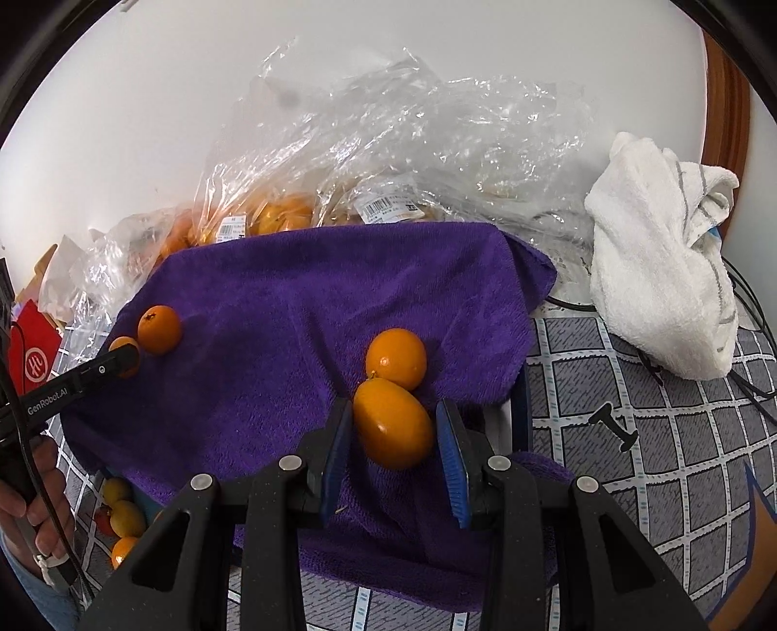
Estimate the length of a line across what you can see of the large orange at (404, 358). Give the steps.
Physical size ~ 2.9 cm
Edges: (368, 347), (426, 366)
Size in pixels = sqrt((426 - 368)**2 + (366 - 347)**2) = 61 px
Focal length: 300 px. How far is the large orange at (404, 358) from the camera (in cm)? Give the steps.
Distance = focal length * physical size / size in pixels = 300 * 2.9 / 61 = 14.3 cm
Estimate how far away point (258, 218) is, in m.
0.274
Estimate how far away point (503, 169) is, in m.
0.243
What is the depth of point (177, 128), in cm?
27.1
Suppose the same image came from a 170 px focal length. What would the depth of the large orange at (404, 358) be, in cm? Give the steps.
Distance = focal length * physical size / size in pixels = 170 * 2.9 / 61 = 8.1 cm
